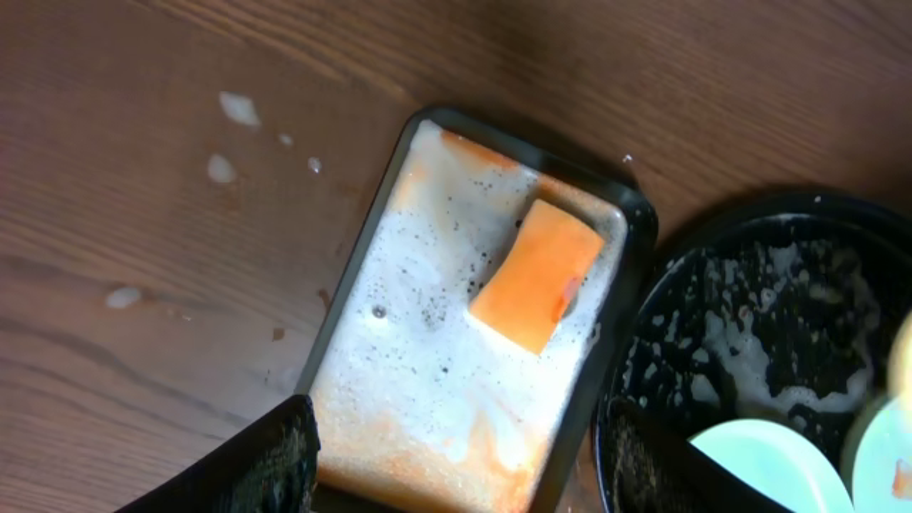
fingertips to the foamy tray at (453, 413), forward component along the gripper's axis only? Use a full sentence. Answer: The remaining forward travel before the fingers are even with the foamy tray at (453, 413) is 17.2 centimetres.
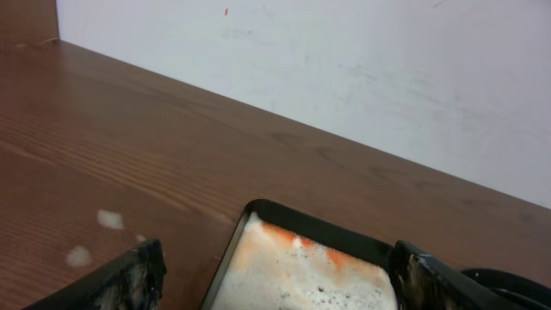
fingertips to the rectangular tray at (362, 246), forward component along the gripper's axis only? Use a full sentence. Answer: The remaining forward travel before the fingers are even with the rectangular tray at (362, 246) is 16.4 centimetres.
